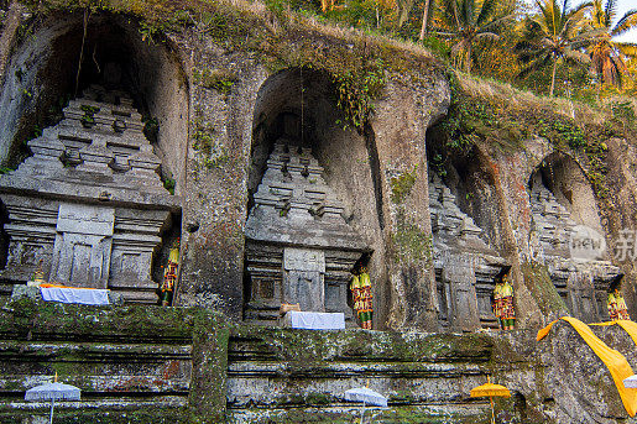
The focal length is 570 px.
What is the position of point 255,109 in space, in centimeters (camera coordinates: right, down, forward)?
(-107, -175, 990)

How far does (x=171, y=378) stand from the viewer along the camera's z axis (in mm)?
5329

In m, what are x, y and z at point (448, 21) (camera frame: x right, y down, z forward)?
(5.00, -7.28, 21.90)

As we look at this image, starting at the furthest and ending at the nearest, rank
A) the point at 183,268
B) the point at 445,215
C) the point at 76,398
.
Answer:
the point at 445,215
the point at 183,268
the point at 76,398

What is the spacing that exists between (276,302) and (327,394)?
4085 millimetres

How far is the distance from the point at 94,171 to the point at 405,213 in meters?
5.20

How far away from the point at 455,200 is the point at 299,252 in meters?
4.18

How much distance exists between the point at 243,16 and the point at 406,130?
3412 mm

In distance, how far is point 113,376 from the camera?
17.0 feet

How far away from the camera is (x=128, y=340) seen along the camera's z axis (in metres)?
5.35

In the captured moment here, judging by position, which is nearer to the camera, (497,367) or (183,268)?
(497,367)

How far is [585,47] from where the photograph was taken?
74.9ft

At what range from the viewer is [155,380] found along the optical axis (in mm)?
5266

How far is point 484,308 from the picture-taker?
37.6ft

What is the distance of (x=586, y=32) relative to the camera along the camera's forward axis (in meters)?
22.5

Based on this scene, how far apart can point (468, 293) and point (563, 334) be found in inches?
210

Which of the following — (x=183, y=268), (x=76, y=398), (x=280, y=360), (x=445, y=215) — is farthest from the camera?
(x=445, y=215)

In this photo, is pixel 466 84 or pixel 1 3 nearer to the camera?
pixel 1 3

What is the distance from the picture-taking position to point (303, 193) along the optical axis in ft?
36.0

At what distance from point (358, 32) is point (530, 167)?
490 centimetres

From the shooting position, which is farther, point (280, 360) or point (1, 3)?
point (1, 3)

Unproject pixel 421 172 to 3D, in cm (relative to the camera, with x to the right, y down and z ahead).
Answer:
(184, -70, 1010)

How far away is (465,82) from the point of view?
12.9 metres
